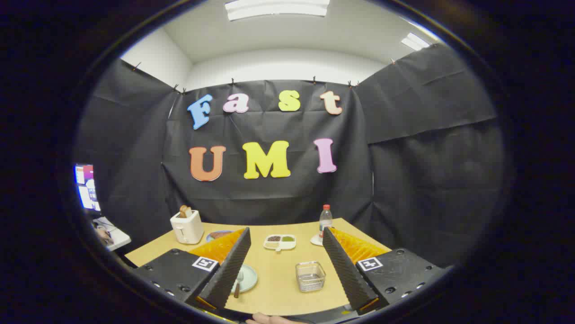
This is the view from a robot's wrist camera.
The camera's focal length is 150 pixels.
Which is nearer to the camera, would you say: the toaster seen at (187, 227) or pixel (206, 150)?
toaster seen at (187, 227)
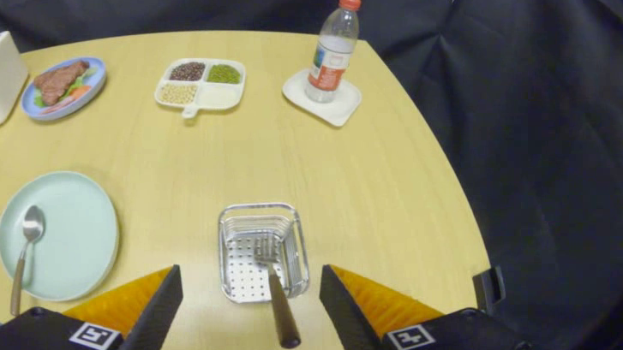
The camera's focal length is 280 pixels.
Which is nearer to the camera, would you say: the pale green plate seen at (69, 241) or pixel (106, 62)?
pale green plate seen at (69, 241)
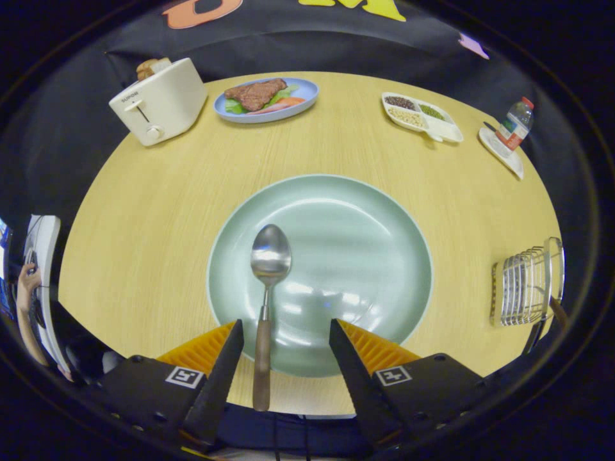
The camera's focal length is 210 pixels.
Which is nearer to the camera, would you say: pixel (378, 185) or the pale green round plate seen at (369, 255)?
pale green round plate seen at (369, 255)
